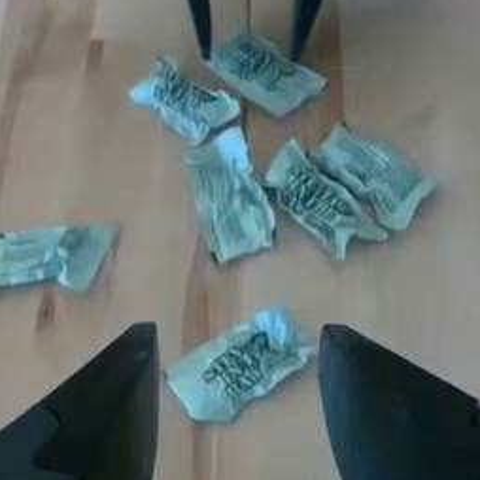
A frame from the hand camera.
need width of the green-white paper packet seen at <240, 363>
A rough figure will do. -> About 1 inch
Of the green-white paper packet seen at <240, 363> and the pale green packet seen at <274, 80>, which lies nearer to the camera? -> The green-white paper packet
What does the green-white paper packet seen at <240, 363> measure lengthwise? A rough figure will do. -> About 2 inches
